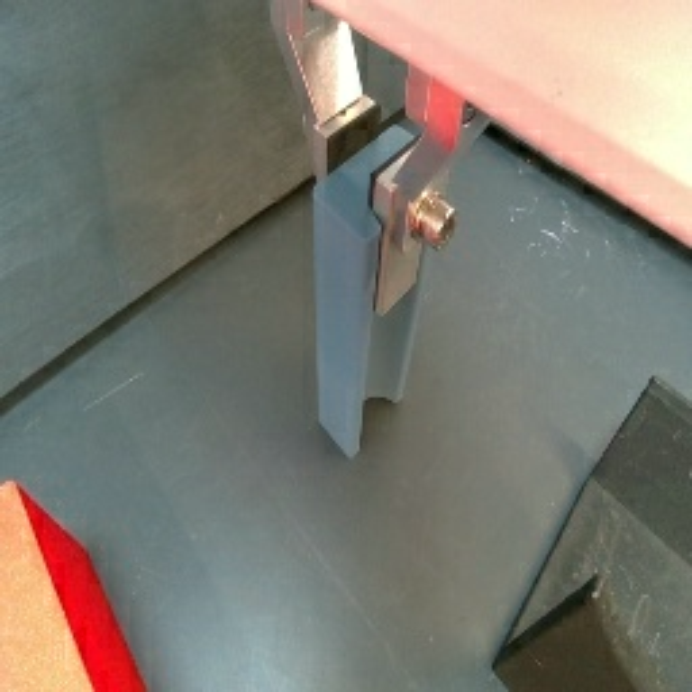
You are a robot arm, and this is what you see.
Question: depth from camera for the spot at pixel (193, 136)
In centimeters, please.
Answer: 24.0 cm.

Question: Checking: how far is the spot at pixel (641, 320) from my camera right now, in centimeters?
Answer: 23.6 cm.

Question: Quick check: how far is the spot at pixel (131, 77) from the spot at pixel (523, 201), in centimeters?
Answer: 24.4 cm.

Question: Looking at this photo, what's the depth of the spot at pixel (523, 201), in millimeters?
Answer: 283 mm.

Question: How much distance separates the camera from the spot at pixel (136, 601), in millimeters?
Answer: 165 mm.

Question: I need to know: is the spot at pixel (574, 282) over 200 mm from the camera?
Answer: Yes.

